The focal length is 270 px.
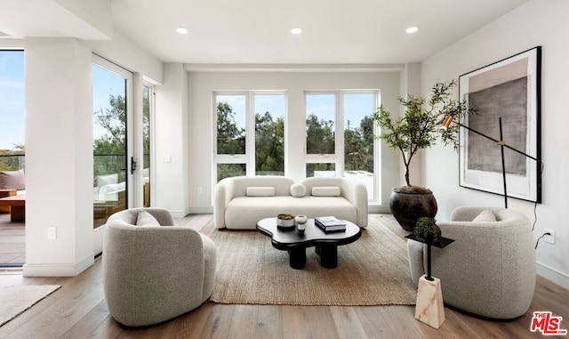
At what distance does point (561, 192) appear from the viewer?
243 centimetres

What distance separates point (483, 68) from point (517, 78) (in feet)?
1.77

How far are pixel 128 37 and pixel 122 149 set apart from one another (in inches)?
58.3

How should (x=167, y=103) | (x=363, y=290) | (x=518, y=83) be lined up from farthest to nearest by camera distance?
(x=167, y=103), (x=518, y=83), (x=363, y=290)

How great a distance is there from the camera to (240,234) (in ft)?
12.7

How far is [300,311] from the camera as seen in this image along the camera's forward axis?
2000 mm

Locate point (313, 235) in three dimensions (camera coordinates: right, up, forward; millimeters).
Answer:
(282, -642, 2654)

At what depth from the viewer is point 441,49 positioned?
4.12 meters

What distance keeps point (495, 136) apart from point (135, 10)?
4.25m

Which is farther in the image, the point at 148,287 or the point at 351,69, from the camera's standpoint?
the point at 351,69

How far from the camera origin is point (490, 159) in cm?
324

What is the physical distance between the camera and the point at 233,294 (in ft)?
7.34

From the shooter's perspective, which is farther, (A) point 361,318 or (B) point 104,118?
(B) point 104,118

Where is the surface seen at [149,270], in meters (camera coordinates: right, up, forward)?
(-0.89, -0.67, 1.80)

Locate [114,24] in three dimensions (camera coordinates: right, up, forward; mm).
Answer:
(-2034, 1731, 3250)

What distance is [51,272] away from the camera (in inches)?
103

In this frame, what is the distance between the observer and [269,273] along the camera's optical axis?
2602mm

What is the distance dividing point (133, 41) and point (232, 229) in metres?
2.96

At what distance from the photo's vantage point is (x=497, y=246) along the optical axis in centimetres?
185

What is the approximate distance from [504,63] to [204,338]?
3.89 m

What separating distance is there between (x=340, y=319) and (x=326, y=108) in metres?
3.98

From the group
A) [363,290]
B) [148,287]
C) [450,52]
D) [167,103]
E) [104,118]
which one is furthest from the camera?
[167,103]

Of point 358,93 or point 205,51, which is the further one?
point 358,93
